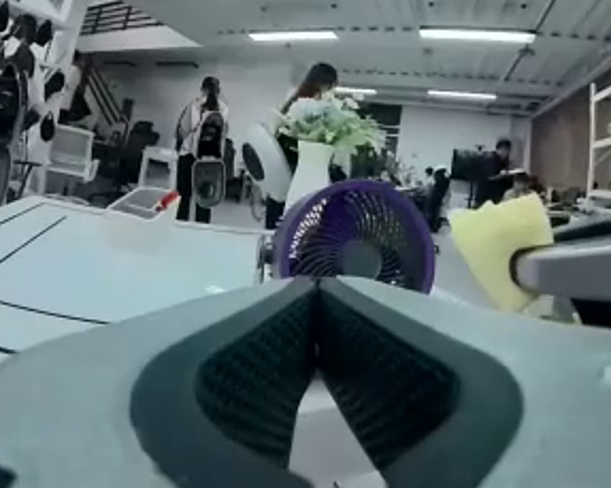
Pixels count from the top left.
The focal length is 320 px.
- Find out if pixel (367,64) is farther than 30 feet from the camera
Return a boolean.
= False
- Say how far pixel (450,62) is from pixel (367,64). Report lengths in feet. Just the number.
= 4.4
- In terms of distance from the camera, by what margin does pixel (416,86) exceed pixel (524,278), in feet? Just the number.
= 13.7
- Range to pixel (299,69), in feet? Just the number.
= 14.7
